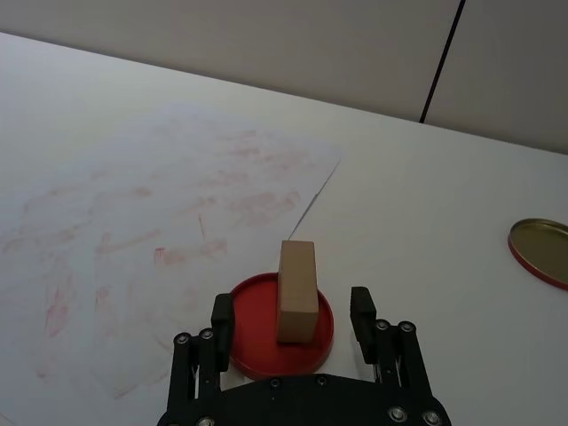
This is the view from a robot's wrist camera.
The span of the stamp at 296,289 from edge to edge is 2.0 cm.
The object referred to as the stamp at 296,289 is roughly 5.6 cm long.
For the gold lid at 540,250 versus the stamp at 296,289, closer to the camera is the stamp.
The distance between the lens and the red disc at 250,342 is 19.8 cm.
